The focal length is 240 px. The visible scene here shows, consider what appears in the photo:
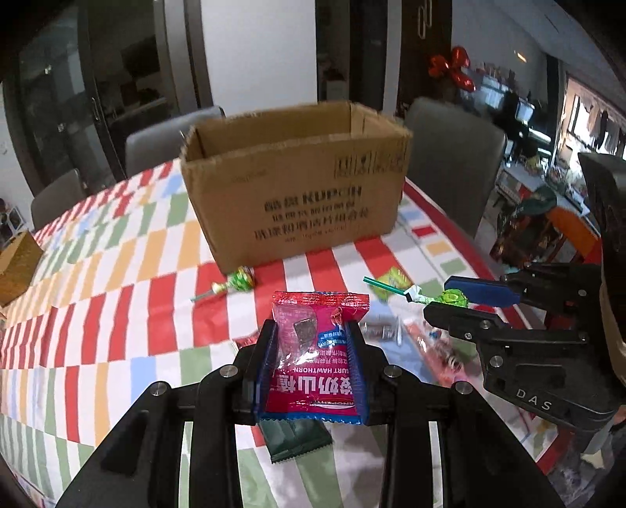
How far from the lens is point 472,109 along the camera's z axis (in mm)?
2007

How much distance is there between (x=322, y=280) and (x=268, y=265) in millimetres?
67

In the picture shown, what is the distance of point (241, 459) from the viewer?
0.489ft

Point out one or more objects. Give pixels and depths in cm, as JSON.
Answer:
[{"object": "striped tablecloth", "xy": [117, 296], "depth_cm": 25.9}, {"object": "open cardboard box", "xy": [297, 188], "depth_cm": 21.6}, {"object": "red hawthorn snack packet", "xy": [316, 359], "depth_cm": 9.8}]

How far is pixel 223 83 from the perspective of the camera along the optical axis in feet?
3.08

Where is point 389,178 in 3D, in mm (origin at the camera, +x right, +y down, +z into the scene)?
(85, -94, 237)

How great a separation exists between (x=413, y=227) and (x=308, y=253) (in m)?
0.16

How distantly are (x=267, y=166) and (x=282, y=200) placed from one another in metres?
0.04

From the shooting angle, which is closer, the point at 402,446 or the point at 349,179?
the point at 402,446

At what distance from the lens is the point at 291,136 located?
1.004ft

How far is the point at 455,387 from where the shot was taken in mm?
64

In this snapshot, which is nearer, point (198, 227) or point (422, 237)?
point (422, 237)

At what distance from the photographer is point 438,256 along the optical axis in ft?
0.95

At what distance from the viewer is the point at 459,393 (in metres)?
0.06

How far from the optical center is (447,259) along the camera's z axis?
0.29 metres

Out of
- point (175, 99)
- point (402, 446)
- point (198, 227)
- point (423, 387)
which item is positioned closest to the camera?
point (402, 446)

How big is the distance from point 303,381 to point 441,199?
76.2 centimetres

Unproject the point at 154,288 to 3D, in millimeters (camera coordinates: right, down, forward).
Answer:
(-204, 30, 268)
